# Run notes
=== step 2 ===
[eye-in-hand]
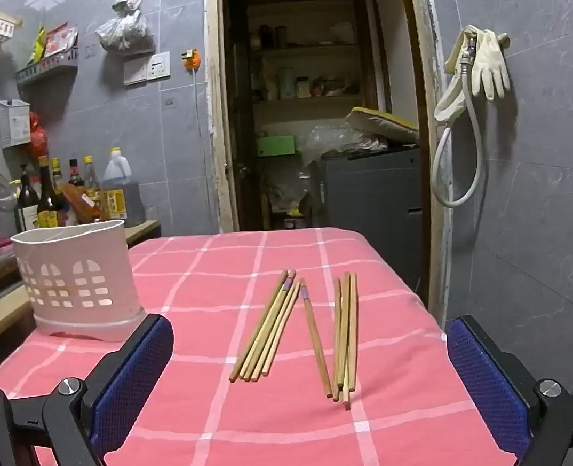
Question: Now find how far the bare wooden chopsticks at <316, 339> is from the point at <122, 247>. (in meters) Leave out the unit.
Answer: 0.227

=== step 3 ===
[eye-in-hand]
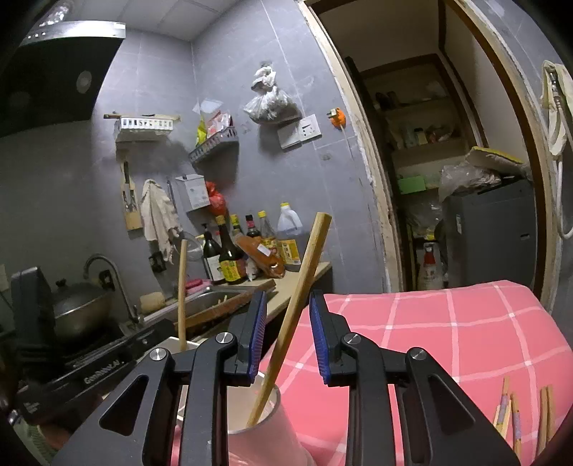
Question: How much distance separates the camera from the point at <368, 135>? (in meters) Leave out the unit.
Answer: 0.648

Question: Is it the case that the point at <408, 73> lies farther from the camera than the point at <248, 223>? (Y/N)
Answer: Y.

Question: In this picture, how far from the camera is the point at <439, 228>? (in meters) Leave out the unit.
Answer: 1.335

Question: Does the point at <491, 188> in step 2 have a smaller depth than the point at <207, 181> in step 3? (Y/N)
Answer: Y.

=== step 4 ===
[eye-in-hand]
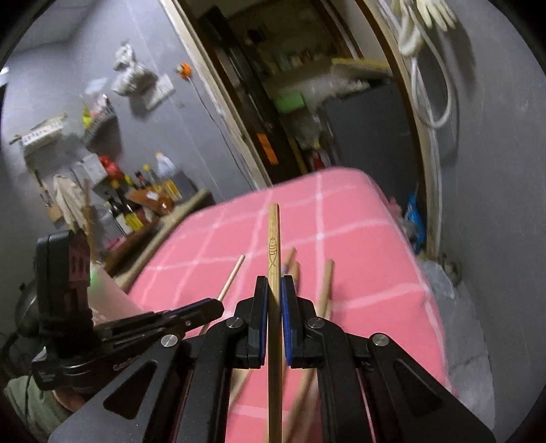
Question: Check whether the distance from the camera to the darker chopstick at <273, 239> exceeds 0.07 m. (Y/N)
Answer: Y.

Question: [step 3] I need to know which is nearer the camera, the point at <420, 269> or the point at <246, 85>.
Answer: point at <246, 85>

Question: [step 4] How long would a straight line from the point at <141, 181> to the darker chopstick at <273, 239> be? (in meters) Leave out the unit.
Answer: 1.000

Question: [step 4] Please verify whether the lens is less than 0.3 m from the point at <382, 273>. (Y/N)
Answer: Y.

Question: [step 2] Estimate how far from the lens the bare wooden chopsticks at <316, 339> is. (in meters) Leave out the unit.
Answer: 0.307

